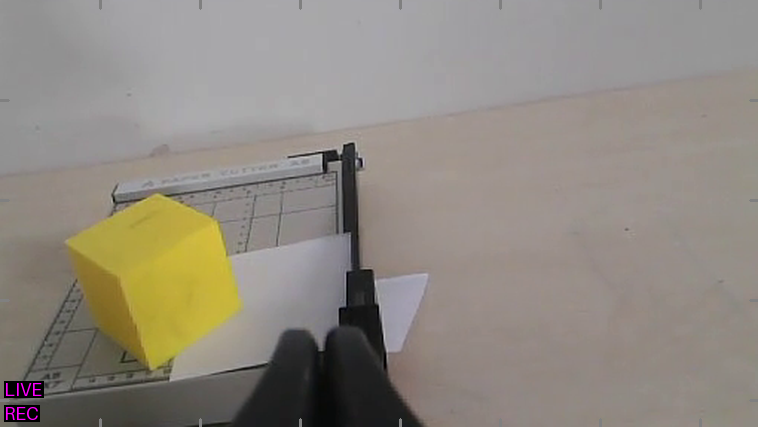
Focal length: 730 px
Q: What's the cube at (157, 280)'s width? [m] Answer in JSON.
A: {"answer_m": 0.08}
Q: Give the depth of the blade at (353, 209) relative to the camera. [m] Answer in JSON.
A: {"answer_m": 0.49}
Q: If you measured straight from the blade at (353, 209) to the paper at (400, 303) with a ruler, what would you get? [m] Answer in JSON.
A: {"answer_m": 0.07}
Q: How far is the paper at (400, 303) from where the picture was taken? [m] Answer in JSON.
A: {"answer_m": 0.46}
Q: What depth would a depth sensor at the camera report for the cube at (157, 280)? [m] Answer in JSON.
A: {"answer_m": 0.37}
